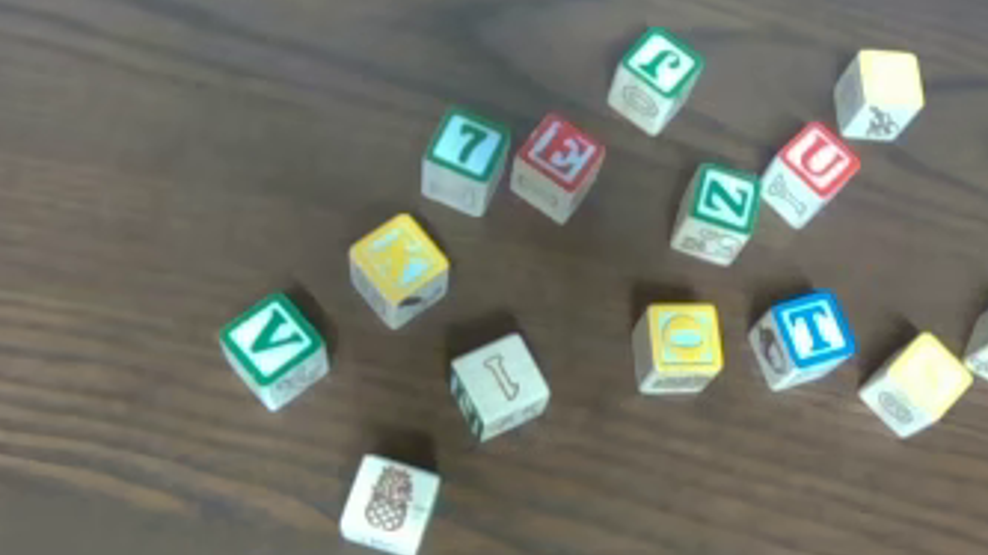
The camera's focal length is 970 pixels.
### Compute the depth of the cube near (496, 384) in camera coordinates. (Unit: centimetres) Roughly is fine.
Its depth is about 38 centimetres.

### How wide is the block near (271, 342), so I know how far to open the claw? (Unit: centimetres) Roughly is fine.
Close to 3 centimetres.

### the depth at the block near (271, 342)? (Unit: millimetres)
Somewhere near 373 millimetres.

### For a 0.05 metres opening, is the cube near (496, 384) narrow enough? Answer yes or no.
yes

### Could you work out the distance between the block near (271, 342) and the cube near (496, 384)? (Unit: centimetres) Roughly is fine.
My estimate is 9 centimetres.

